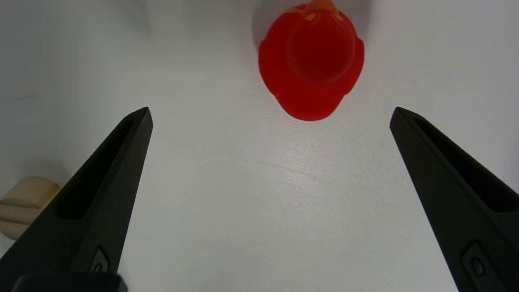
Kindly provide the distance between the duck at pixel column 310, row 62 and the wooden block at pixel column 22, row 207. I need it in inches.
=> ~6.5 in
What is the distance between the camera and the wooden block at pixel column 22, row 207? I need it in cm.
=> It's roughly 16.7 cm from the lens.
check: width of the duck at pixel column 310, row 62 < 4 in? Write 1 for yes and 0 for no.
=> 1
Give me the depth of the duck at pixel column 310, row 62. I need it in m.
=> 0.118 m, roughly.
